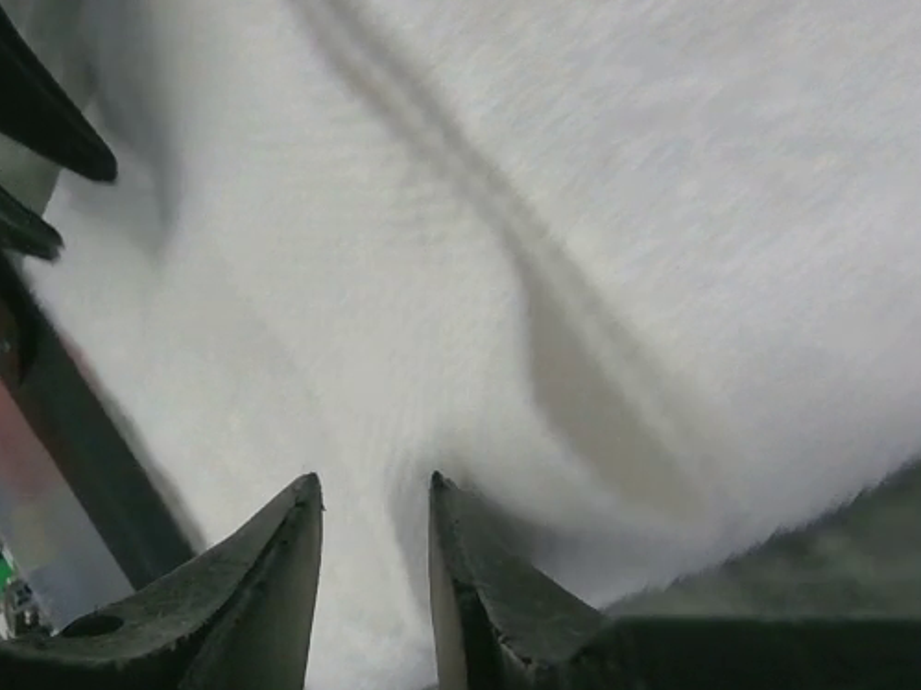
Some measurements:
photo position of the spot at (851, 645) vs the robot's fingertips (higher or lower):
Lower.
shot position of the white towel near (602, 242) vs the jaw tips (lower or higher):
Higher.
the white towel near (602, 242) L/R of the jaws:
Right.
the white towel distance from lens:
13 centimetres.
